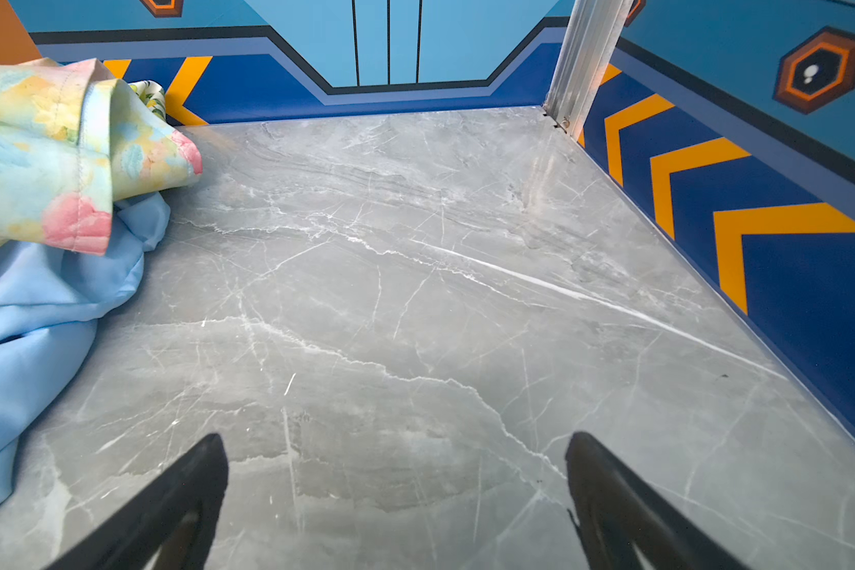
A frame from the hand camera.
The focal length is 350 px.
Q: To slip past the blue cloth located at (3, 344) without contact, should the gripper travel along the right or left part of the frame?
A: Right
Q: If the camera pans steadily, which direction, left or right, keeps the pastel floral cloth located at (40, 142) in view the longest?
A: Left
